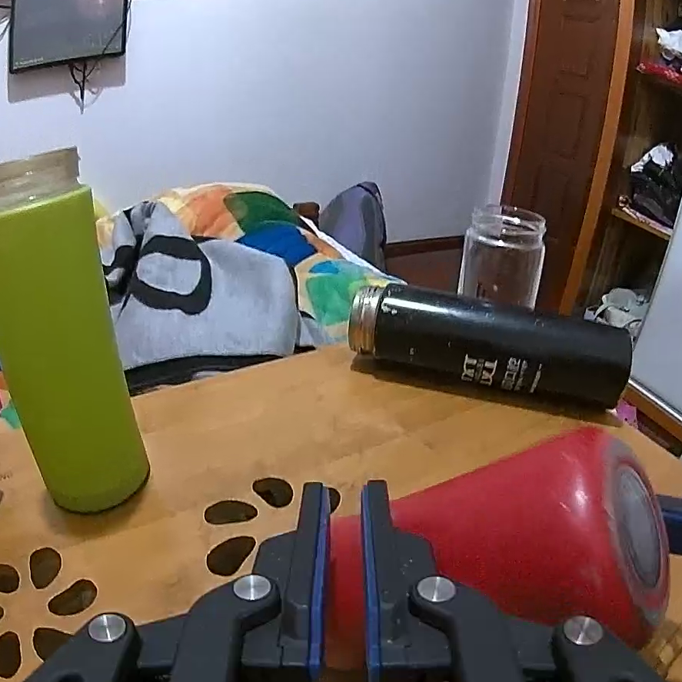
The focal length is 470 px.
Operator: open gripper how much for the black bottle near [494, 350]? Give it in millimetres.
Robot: I'd put it at 60 millimetres.
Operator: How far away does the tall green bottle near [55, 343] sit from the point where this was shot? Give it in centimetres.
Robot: Estimated at 17.7 centimetres.
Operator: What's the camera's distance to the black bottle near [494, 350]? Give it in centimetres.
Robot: The depth is 31.6 centimetres.
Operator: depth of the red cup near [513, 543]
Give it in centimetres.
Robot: Somewhere near 9.3 centimetres.
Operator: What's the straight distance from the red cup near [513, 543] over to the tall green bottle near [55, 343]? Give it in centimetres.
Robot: It comes to 19.1 centimetres.
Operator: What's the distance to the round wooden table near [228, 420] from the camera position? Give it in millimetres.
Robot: Approximately 303 millimetres.
